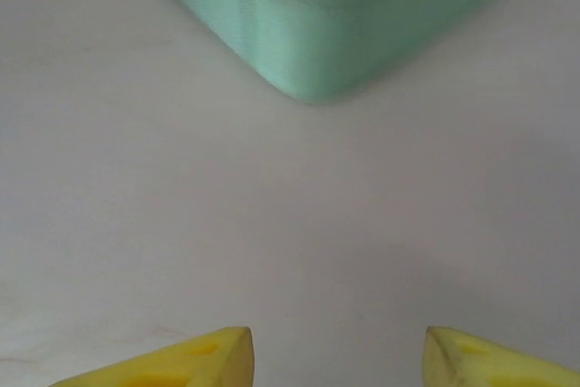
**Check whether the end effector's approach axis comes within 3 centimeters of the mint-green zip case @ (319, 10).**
No

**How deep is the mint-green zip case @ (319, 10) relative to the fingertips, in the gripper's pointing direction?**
12.8 centimeters

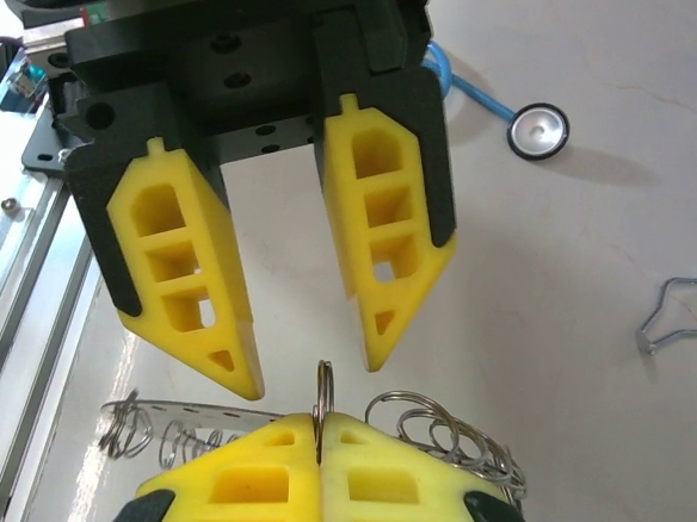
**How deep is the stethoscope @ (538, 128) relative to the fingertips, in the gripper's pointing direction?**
31.6 centimeters

